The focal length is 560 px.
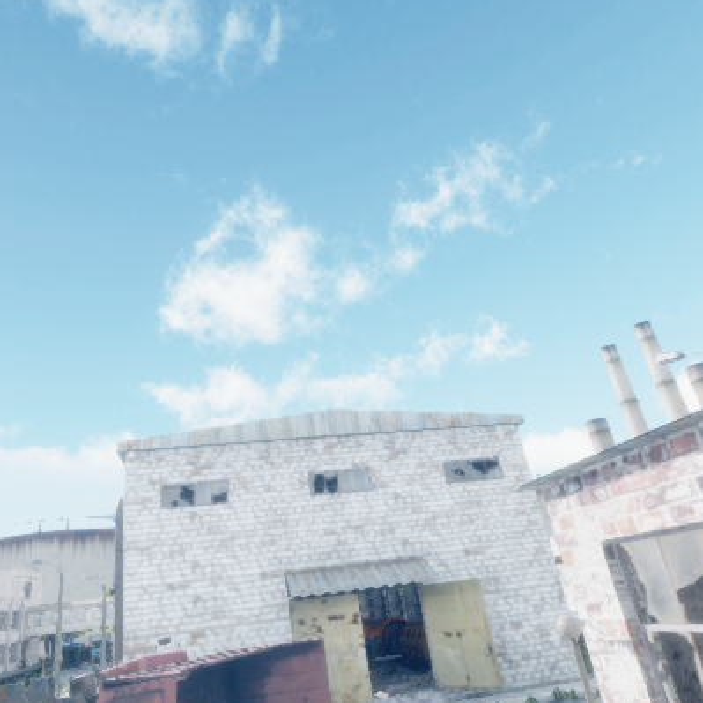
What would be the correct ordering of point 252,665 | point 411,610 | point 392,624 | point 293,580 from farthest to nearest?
point 411,610 → point 392,624 → point 293,580 → point 252,665

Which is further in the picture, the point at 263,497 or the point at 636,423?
the point at 636,423

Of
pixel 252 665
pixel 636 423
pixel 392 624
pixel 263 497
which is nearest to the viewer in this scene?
pixel 252 665

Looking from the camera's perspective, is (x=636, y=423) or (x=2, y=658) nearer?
(x=2, y=658)

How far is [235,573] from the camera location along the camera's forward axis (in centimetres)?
2249

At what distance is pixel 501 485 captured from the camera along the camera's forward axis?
88.7 ft

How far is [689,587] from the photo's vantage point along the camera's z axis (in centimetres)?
649

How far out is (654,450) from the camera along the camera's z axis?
529 cm

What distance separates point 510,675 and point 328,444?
39.0 ft

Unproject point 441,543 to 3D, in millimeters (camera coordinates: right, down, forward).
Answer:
(3808, 8642, 25154)

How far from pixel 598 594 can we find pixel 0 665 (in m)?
73.8

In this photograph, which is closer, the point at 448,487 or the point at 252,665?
the point at 252,665

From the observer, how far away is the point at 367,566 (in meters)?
23.7

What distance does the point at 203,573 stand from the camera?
22.2m

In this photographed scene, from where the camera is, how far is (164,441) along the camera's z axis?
23.8m

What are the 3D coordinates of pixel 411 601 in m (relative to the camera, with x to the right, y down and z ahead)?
(4.12, 18.47, 41.15)

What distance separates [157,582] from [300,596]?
5.78m

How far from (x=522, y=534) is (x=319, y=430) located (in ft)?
33.7

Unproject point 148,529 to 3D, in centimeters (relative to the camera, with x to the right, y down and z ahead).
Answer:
(-845, 752, 2238)

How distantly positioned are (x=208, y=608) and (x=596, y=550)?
1953 cm

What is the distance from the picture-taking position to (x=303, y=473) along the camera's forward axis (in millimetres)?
25006

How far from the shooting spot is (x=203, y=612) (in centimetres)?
2160

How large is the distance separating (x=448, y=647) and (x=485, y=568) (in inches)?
153
